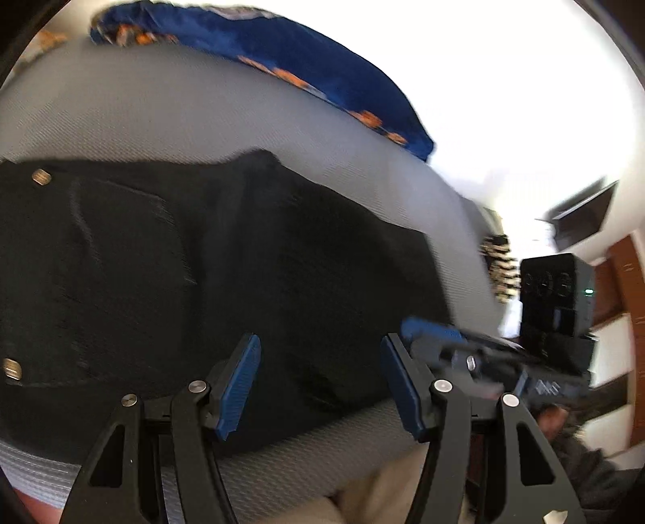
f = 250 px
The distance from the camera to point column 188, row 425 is 0.053 metres.
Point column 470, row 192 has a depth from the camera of 0.826 metres.
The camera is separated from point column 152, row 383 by 0.110 metres.
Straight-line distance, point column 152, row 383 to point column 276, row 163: 0.214 metres.
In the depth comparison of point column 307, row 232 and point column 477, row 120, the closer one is point column 307, row 232.
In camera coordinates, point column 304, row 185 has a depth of 0.237 metres.
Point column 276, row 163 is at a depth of 0.227 metres.
